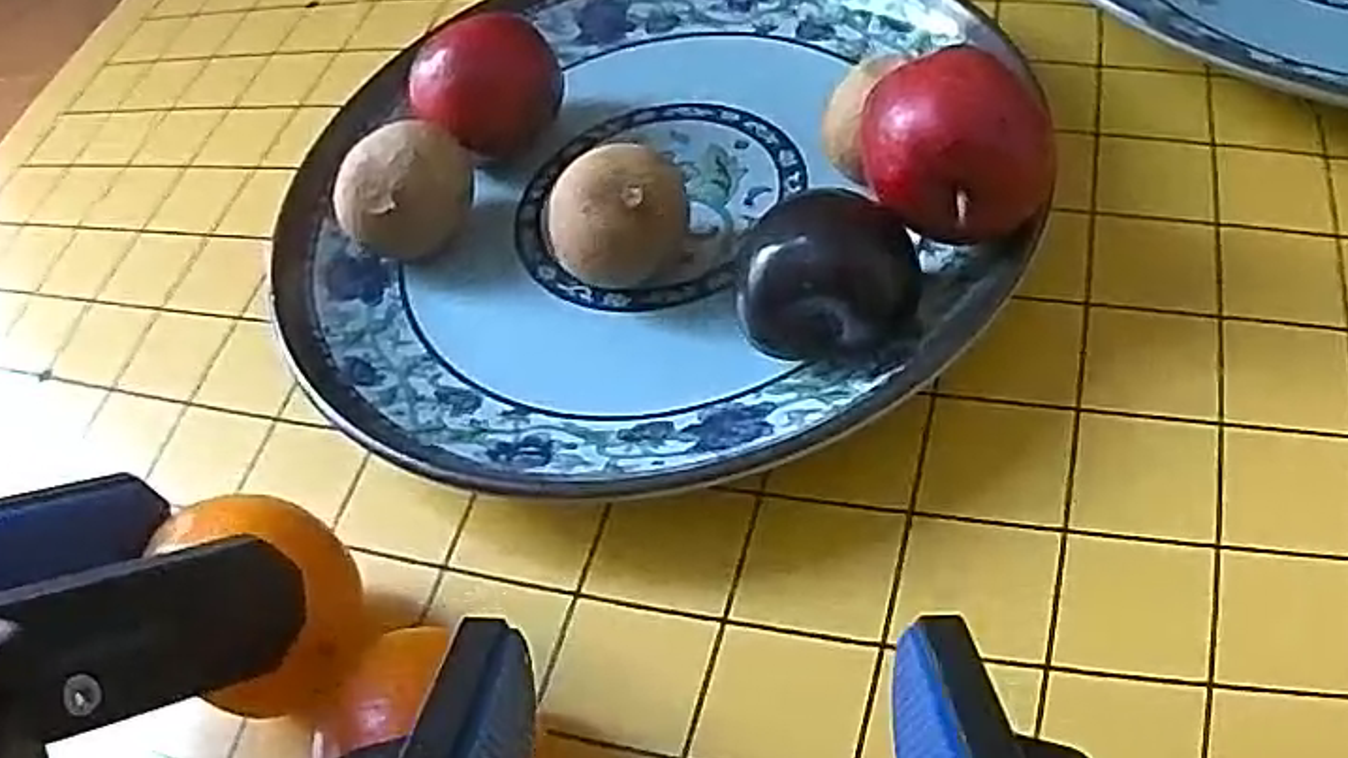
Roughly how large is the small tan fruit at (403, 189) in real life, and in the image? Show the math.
Real size ≈ 2.5 cm
Opposite edges: (372, 249), (437, 128)
Size in the image = √((437 − 372)² + (249 − 128)²) = 137 px
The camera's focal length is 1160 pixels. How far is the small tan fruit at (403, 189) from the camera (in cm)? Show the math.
Depth = focal length × real size / size in the image = 1160 × 2.5 / 137 = 21.2 cm
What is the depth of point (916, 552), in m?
0.169
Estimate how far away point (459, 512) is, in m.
0.187
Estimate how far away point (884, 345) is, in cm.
17.8
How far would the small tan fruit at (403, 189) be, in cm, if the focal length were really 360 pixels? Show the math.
Depth = focal length × real size / size in the image = 360 × 2.5 / 137 = 6.6 cm
